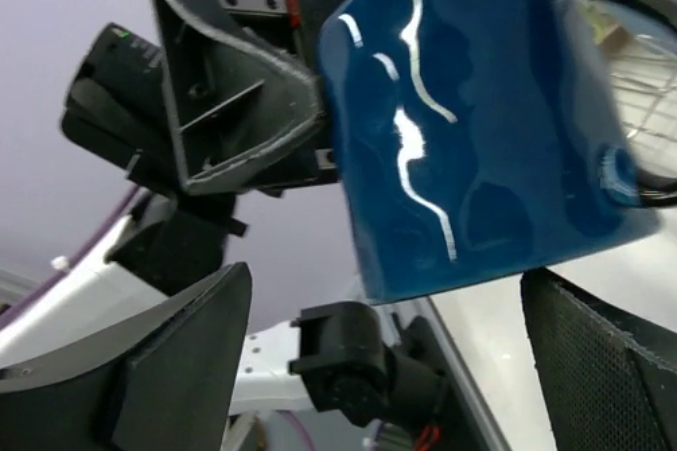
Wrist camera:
### Give me the range from the camera to the navy mug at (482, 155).
4.6 inches

### Is the navy mug on the left or right of the gripper as seen in the photo?
Right

